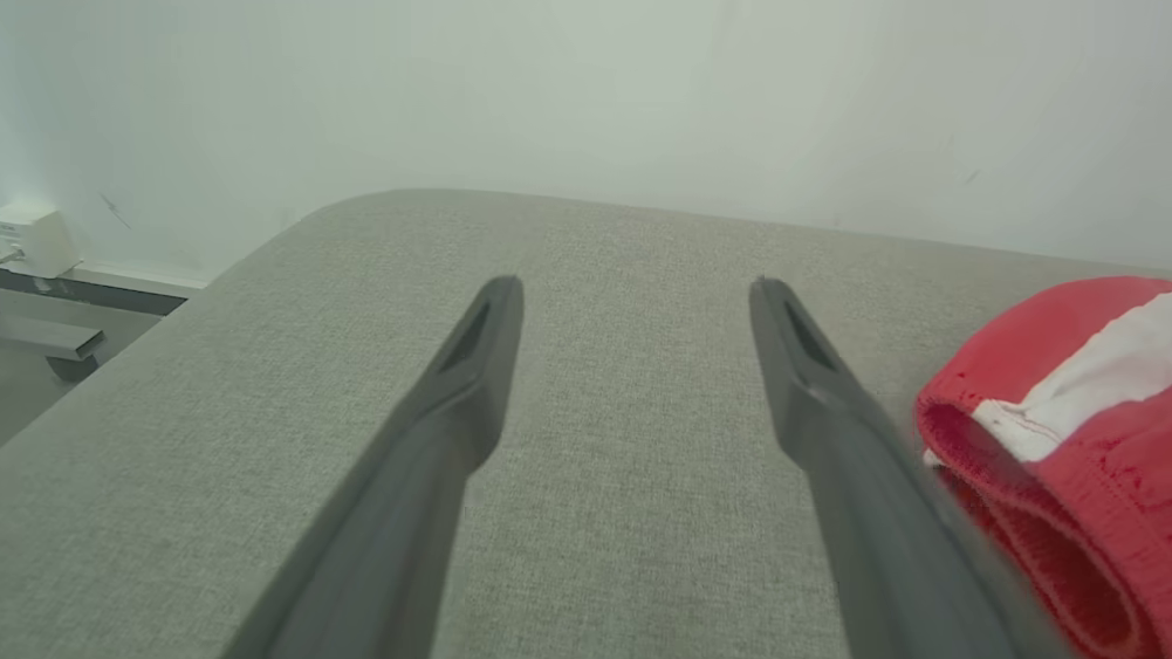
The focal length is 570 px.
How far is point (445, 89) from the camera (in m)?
0.605
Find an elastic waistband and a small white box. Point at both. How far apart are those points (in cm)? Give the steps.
Elastic waistband: at (1036, 510), depth ~ 17.5 cm
Small white box: at (29, 237), depth ~ 76.2 cm
Difference in the image plane ~ 96.4 cm
Depth difference = 76.2 - 17.5 = 58.7 cm
Total distance = sqrt(difference in the image plane**2 + depth difference**2) = sqrt(96.4**2 + 58.7**2) = 112.9 cm
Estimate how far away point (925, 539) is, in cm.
6.0
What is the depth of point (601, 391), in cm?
26.2
